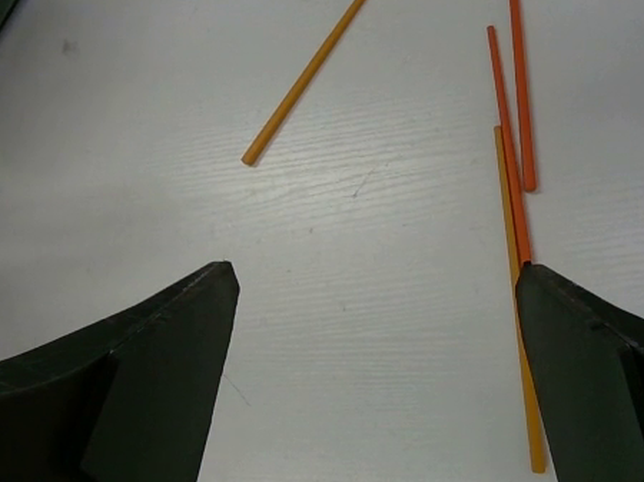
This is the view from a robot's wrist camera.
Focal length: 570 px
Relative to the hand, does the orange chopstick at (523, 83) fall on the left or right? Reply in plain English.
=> To grasp the orange chopstick at (523, 83), the jaws have to slide right.
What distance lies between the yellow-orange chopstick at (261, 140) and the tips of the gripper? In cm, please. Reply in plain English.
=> The yellow-orange chopstick at (261, 140) lies roughly 23.9 centimeters from the fingertips.
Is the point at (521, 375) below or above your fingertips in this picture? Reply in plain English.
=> The point at (521, 375) appears below the fingertips in the picture.
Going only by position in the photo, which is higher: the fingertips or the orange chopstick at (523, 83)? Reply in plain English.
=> The orange chopstick at (523, 83) is higher in the photo.
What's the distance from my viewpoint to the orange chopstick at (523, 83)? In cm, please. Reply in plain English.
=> From the viewpoint of this photo, the orange chopstick at (523, 83) is 32.3 centimeters away.
